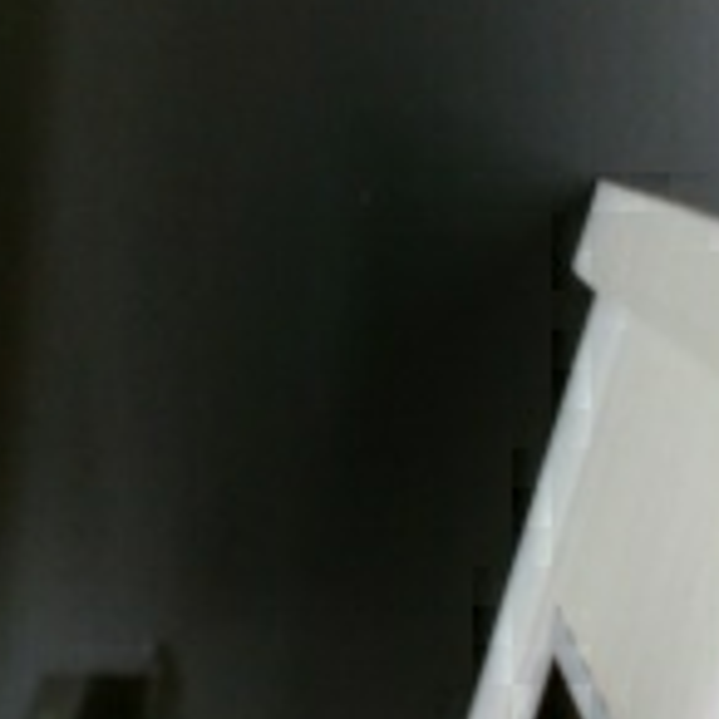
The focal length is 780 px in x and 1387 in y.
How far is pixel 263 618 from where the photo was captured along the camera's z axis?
103mm

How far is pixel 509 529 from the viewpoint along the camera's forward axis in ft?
0.343

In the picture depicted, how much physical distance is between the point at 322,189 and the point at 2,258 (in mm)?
38

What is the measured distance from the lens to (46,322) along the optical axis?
9.7cm

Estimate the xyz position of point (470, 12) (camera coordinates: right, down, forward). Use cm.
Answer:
(1.4, -2.5, 9.6)

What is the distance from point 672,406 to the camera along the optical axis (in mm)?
78

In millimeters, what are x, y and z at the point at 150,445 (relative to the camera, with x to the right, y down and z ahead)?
(-26, 6, 100)

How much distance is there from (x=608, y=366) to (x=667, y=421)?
1.5 centimetres

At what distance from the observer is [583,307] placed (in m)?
0.102

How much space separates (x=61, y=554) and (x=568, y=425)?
65 mm

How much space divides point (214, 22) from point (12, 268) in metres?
0.029

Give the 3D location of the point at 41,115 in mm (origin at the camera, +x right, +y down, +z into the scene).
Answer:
(-38, -16, 94)

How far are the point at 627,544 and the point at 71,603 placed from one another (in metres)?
0.068

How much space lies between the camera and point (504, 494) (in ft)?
0.341

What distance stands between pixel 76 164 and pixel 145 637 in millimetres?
35

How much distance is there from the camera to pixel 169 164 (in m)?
0.096

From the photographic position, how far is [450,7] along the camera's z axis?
9.6 cm

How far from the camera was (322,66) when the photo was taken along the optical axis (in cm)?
9.6
